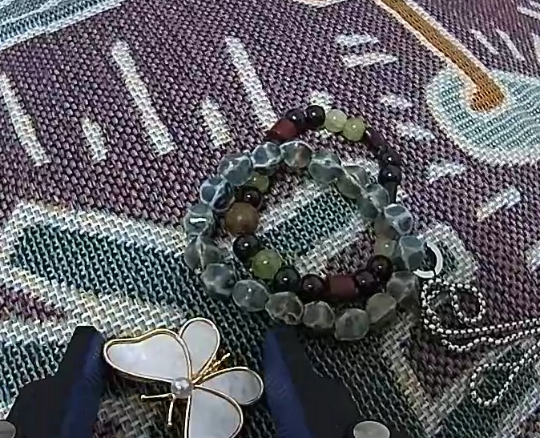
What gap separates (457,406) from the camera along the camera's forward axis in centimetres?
12.7

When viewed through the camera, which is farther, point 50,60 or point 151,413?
point 50,60

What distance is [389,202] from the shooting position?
5.97 inches

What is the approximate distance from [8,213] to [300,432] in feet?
0.36

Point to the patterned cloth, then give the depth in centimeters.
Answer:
(96, 103), 16.7 centimeters

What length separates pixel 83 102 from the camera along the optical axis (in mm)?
167

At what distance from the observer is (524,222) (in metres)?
0.16

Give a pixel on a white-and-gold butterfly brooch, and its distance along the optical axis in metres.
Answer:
(186, 395), 0.113 metres

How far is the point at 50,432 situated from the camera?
0.247ft

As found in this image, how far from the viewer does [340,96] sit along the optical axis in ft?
0.60

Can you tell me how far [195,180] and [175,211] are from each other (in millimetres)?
13

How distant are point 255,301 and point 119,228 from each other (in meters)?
0.05

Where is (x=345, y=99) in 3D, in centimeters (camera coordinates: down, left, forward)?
(-4.5, -3.0, 18.2)

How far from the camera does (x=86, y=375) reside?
0.319ft

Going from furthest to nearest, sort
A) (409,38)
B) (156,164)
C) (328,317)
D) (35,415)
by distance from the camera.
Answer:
1. (409,38)
2. (156,164)
3. (328,317)
4. (35,415)

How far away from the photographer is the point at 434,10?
224mm

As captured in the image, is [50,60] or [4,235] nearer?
[4,235]

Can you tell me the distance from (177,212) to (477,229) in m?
0.10

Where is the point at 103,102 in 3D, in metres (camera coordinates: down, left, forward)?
(-0.043, 0.059, 0.168)
